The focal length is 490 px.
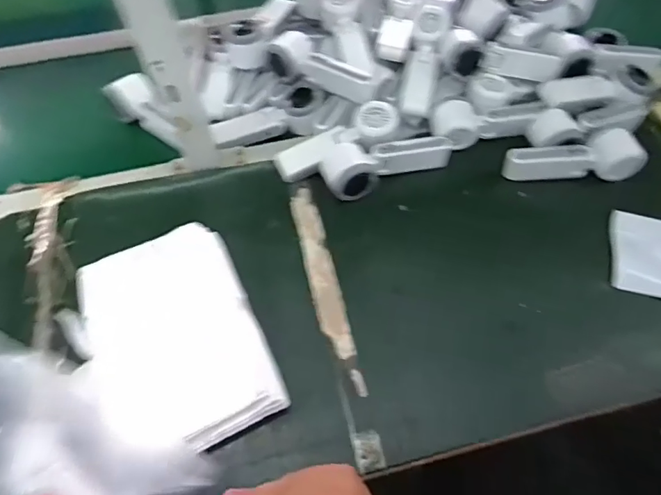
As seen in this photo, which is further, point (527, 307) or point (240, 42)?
point (240, 42)

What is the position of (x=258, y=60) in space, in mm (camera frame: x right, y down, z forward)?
(-104, -272, 704)

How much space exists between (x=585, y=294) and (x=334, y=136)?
0.37 meters

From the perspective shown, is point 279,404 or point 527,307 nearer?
point 279,404

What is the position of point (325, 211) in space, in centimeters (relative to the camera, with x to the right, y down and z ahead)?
(-0.6, -5.0, 66.1)

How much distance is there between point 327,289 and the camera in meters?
0.58

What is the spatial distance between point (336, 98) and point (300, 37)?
10.5 cm

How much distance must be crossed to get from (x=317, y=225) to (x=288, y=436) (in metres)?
0.24

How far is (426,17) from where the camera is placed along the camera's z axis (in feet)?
2.26

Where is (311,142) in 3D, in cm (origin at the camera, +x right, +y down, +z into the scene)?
(-2.5, -14.4, 66.5)

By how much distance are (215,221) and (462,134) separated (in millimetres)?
350

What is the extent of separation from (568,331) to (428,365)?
16.0 centimetres

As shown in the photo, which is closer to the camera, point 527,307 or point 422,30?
point 527,307

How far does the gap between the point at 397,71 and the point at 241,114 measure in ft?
0.77

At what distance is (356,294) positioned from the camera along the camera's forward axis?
24.73 inches

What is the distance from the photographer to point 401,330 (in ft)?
1.97

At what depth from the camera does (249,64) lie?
2.339 feet

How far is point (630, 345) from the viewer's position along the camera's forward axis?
1.868ft

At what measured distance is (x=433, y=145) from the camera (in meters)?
0.63

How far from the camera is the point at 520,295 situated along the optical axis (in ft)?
1.86

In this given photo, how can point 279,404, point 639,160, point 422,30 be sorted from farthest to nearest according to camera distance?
point 422,30, point 639,160, point 279,404

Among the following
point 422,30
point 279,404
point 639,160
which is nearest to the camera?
point 279,404

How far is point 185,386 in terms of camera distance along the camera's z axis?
0.49 meters
